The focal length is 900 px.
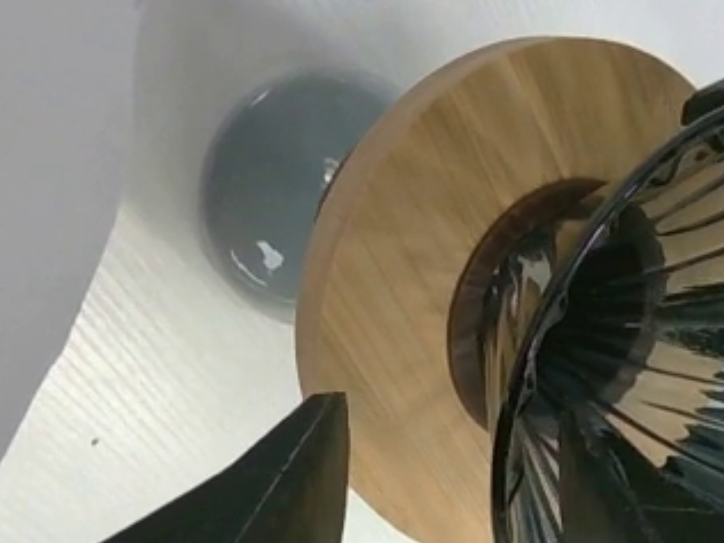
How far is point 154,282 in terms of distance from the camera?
0.300 metres

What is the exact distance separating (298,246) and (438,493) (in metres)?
0.145

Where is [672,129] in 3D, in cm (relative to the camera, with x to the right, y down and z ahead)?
(6.9, -3.2, 19.6)

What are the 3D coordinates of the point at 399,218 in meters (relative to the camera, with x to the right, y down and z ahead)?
(0.007, -0.010, 0.172)

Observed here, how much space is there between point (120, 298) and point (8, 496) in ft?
0.240

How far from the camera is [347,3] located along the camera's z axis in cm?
30.7

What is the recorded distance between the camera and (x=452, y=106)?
0.561ft

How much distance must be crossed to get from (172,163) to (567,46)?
0.154m

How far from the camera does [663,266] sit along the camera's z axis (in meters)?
0.203

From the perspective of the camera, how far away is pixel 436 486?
191mm

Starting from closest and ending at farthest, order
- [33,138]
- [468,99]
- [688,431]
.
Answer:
1. [468,99]
2. [688,431]
3. [33,138]

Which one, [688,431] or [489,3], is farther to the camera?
[489,3]

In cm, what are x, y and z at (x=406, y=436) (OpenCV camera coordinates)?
(0.9, 3.4, 18.5)

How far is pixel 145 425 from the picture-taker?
311 mm

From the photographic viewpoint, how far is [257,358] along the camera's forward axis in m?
0.324

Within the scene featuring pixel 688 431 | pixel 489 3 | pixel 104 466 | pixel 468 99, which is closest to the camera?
pixel 468 99

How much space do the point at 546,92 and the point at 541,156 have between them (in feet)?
0.042

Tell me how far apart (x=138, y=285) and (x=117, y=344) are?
0.068 feet

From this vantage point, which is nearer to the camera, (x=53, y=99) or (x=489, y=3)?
(x=53, y=99)

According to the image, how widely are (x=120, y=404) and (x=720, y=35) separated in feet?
0.967

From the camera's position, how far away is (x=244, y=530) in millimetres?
92

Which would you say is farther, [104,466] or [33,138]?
[104,466]

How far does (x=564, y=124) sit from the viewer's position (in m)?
0.182
